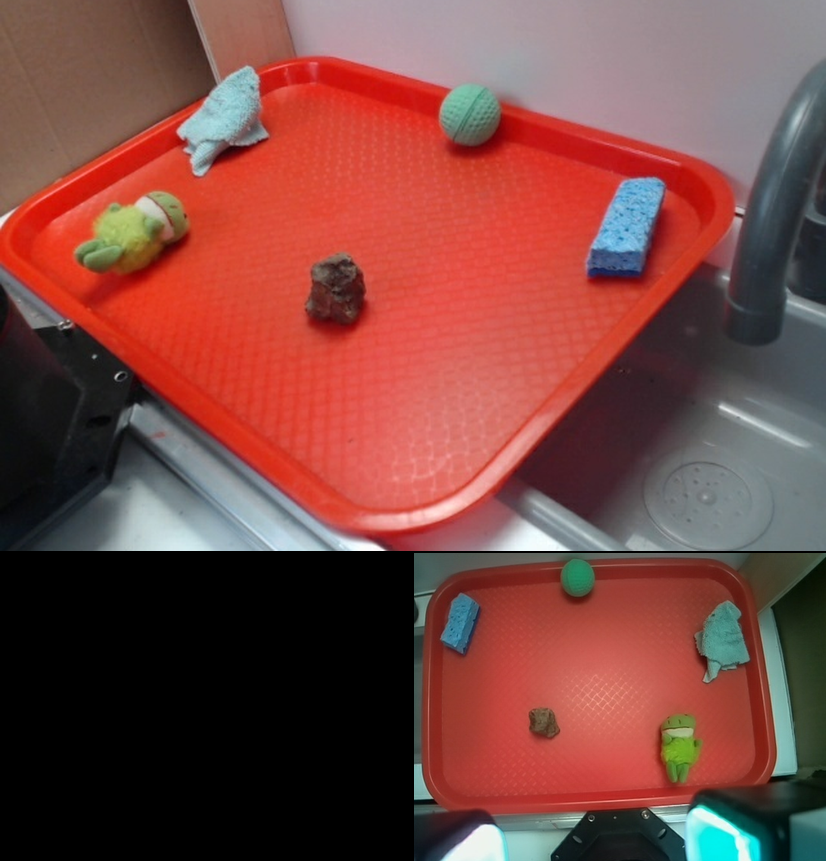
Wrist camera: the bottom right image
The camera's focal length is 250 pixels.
[request] What's the end-to-end length of the red tray at x=595, y=794, in centimeters? Roughly is fine.
[reply] ~41 cm
[request] would the red tray at x=595, y=794 be more than 20 cm across
[reply] yep
[request] Please tell me the depth of the red tray at x=595, y=794 as seen from the camera. (in centimeters) Roughly is fine.
[reply] ~29 cm
